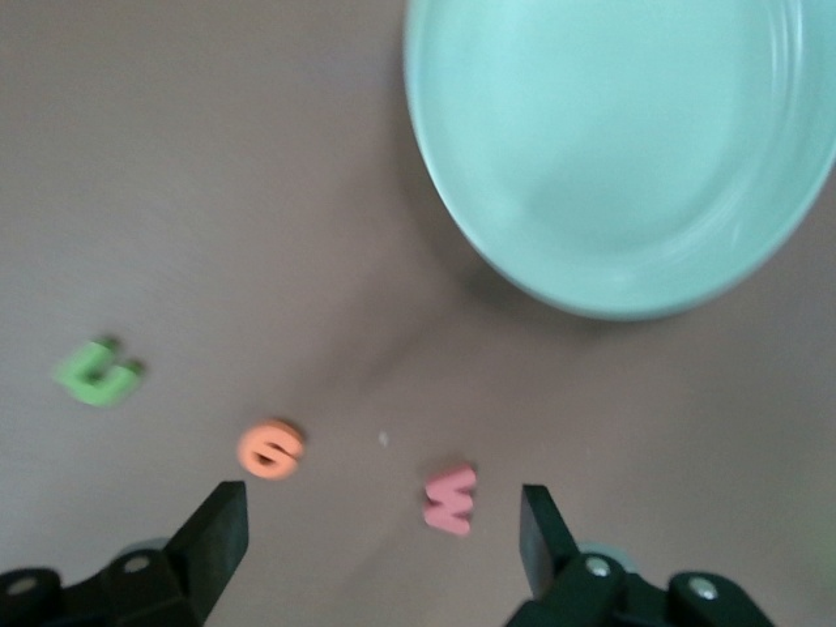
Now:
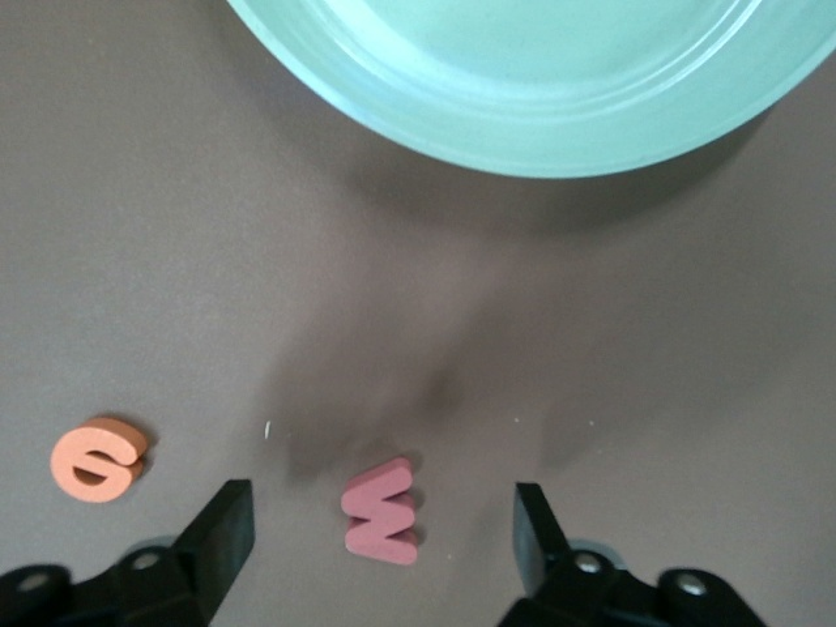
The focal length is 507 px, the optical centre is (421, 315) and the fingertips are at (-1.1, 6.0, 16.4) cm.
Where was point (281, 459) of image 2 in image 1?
[391, 459]
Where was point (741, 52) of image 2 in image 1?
[716, 245]
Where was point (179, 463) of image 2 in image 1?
[323, 457]
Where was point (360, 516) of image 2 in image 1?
[438, 500]
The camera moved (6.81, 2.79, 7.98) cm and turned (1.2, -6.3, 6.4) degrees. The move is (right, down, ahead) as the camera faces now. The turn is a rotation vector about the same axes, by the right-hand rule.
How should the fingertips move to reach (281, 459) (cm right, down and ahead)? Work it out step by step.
In image 1: (391, 459)
Lens distortion: small
Corrected for the turn = (391, 459) rotated by (-1.2, 6.3, -6.4) degrees = (464, 470)
Disparity in x = 464 − 281 = 183 px
Pixels from centre = 464 − 421 = 43 px
Depth = (focal length × move right − pixels from centre × move ahead) / disparity = (507 × 6.81 − 43 × 7.98) / 183 = (3452.67 − 343.14) / 183 = 3109.53 / 183 = 17.0 cm
Right of the camera = (x − centre x) × depth / focal length = (281 − 421) × 17.0 / 507 = -4.7 cm
Down from the camera = (y − centre y) × depth / focal length = (459 − 315) × 17.0 / 507 = 4.8 cm
From the fingertips = (right, down, depth) − fingertips = (-4.7, 4.8, 17.0) − (-1.1, 6.0, 16.4) = (-3.6, -1.2, 0.6) cm
Would the fingertips close on that exact spot? maybe
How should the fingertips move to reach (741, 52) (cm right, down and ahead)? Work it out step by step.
In image 1: (716, 245)
Lens distortion: small
Corrected for the turn = (716, 245) rotated by (-1.2, 6.3, -6.4) degrees = (785, 213)
Disparity in y = 213 − 52 = 161 px
Pixels from centre = 213 − 315 = -102 px
Depth = (focal length × move down − pixels from centre × move ahead) / disparity = (507 × 2.79 − (-102) × 7.98) / 161 = (1414.53 − (-813.96)) / 161 = 2228.49 / 161 = 13.8 cm
Right of the camera = (x − centre x) × depth / focal length = (741 − 421) × 13.8 / 507 = 8.7 cm
Down from the camera = (y − centre y) × depth / focal length = (52 − 315) × 13.8 / 507 = -7.2 cm
From the fingertips = (right, down, depth) − fingertips = (8.7, -7.2, 13.8) − (-1.1, 6.0, 16.4) = (9.8, -13.2, -2.6) cm
Would the fingertips close on that exact spot? no
